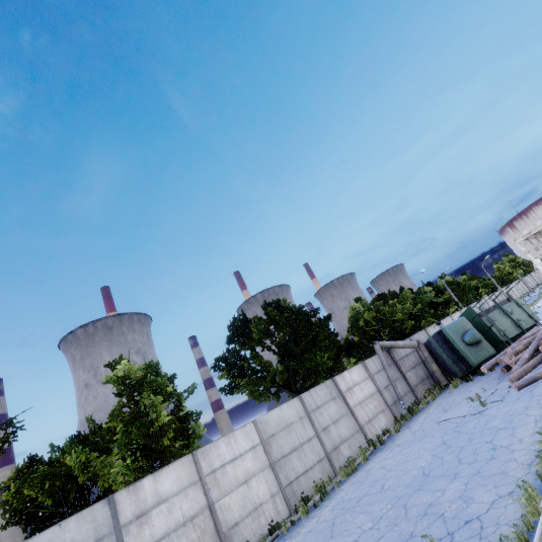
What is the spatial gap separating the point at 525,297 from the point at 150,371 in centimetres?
8025

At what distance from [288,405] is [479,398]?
27.0 feet

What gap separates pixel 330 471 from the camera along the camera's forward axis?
15.0 metres

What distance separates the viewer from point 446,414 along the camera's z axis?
1495 centimetres

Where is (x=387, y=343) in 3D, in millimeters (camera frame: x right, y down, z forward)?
(7828, 4915, 21703)

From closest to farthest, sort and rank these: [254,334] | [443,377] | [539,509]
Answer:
[539,509] < [254,334] < [443,377]

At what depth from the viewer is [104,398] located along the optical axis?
3165 inches

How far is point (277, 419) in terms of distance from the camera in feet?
49.3

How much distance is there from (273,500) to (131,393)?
721 centimetres

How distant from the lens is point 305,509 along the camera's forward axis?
12228 mm

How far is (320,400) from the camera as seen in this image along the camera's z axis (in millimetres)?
17048

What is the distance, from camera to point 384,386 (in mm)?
19920

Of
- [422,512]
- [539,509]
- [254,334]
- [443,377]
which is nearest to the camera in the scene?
[539,509]

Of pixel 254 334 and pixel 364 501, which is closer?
pixel 364 501

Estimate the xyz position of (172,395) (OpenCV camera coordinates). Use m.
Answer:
(-4.19, 5.36, 14.19)

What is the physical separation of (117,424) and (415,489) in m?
11.3

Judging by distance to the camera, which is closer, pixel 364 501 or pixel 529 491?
pixel 529 491

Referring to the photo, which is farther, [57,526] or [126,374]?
[126,374]

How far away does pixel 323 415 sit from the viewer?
54.4 ft

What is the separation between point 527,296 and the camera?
6676 cm

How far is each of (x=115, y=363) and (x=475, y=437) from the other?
585 inches

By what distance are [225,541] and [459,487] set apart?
26.2 ft

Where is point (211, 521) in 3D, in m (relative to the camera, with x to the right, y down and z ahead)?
(-2.05, 8.70, 11.61)
